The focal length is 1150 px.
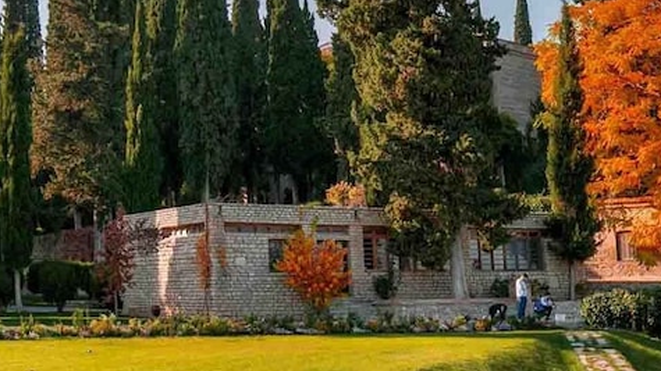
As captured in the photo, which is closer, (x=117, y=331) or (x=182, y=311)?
(x=117, y=331)

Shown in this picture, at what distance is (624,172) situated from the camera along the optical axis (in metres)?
36.3

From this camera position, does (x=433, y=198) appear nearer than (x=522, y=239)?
Yes

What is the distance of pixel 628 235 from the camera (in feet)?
145

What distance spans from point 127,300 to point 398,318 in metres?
10.5

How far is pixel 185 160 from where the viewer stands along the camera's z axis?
49201 mm

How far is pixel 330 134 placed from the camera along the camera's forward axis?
143ft

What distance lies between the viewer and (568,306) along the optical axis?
3597 centimetres

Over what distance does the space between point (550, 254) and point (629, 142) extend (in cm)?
545

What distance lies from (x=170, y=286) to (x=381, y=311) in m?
6.39

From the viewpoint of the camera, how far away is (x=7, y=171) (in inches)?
1636

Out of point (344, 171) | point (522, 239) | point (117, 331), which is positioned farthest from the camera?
point (344, 171)

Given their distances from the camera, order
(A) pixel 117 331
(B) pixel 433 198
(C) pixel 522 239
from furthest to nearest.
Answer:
(C) pixel 522 239 → (B) pixel 433 198 → (A) pixel 117 331

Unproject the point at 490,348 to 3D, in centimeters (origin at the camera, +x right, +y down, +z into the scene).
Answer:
(316, 321, 2315)

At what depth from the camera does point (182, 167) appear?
1950 inches

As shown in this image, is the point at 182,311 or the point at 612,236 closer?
the point at 182,311

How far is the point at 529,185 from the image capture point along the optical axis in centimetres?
5269

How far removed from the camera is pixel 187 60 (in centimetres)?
4837

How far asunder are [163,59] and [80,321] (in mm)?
23518

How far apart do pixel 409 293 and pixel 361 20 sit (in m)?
8.66

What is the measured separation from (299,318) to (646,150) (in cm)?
1221

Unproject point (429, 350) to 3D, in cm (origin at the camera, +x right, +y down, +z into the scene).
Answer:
(189, 317, 2249)

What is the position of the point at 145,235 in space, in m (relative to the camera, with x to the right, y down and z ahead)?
(-5.74, 1.55, 35.77)
